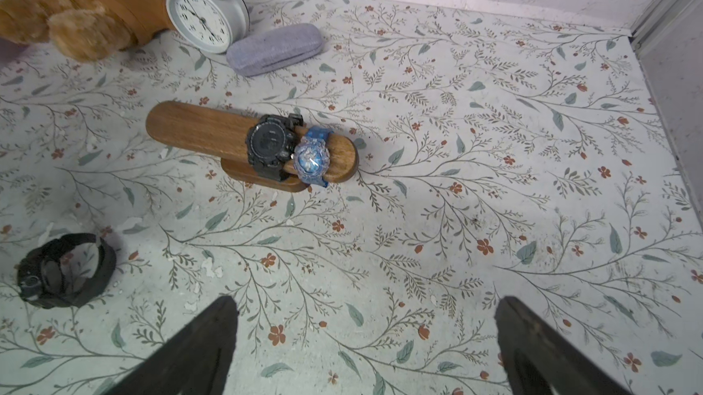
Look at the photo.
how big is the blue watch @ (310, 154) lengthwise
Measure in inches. 2.2
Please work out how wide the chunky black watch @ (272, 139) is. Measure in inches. 2.1
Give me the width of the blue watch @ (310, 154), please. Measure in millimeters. 37
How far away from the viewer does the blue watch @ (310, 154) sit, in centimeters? 27.8
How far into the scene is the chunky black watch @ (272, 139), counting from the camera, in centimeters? 29.0
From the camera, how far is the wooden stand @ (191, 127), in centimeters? 31.6
